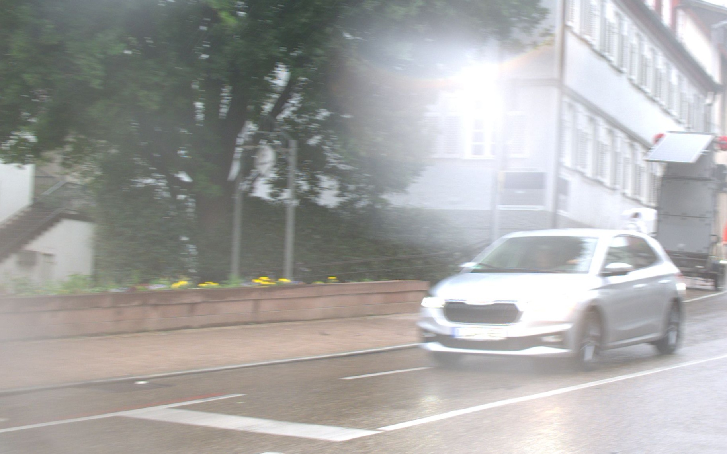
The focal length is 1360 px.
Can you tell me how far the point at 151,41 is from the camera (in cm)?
2244

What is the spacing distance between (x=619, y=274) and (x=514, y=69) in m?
12.6

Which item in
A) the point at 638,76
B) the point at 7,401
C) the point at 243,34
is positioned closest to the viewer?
the point at 7,401

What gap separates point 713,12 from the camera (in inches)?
2108

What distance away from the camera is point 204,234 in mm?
22872

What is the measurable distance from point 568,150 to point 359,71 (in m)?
7.36

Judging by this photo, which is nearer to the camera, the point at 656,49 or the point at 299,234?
the point at 299,234

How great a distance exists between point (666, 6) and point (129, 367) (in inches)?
1198

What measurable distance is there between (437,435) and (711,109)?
3742 centimetres

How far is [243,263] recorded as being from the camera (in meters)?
23.1

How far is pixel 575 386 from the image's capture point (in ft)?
41.2

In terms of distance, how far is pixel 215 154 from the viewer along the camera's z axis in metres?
23.0

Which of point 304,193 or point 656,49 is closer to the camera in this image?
point 304,193

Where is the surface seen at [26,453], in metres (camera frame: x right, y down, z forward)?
(-2.12, 1.41, 8.56)

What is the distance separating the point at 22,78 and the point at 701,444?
15.1 metres

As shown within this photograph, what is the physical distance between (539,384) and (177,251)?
436 inches

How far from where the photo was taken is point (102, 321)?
15.6 metres

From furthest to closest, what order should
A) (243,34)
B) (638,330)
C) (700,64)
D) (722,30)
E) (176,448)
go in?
1. (722,30)
2. (700,64)
3. (243,34)
4. (638,330)
5. (176,448)

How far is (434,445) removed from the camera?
9020mm

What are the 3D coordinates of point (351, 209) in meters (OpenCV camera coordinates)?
(-0.21, -0.32, 24.49)

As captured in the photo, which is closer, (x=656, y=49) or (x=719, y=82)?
(x=656, y=49)

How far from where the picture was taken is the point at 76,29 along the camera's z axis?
68.1 feet

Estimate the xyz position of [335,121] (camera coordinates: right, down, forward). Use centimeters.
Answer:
(-52, -198, 2578)
